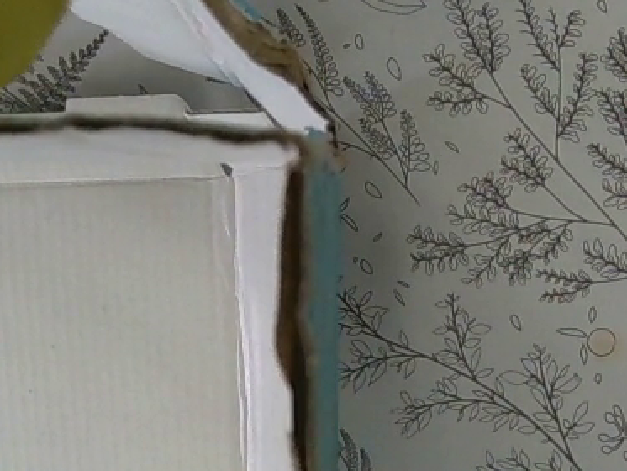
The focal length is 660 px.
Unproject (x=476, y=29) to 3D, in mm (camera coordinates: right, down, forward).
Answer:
(49, -61, 198)

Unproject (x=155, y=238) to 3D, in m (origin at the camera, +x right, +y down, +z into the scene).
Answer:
(-0.049, 0.001, 0.203)

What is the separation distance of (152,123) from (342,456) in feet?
0.394

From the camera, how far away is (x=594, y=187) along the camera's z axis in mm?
201

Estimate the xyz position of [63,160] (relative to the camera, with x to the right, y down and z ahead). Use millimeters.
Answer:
(-77, -23, 201)

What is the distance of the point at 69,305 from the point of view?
0.205m

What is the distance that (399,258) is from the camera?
0.670 ft

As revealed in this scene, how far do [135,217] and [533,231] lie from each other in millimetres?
123

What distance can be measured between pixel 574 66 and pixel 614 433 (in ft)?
0.380

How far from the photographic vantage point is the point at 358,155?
0.202 meters

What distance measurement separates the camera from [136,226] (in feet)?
0.665

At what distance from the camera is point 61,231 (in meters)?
0.203

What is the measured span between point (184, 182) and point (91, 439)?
0.293 feet

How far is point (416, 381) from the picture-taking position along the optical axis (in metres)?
0.207

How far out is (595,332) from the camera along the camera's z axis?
20.5cm

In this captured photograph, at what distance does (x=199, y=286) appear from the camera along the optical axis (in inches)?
8.03

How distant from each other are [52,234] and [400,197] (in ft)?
0.356

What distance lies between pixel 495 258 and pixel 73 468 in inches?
5.99
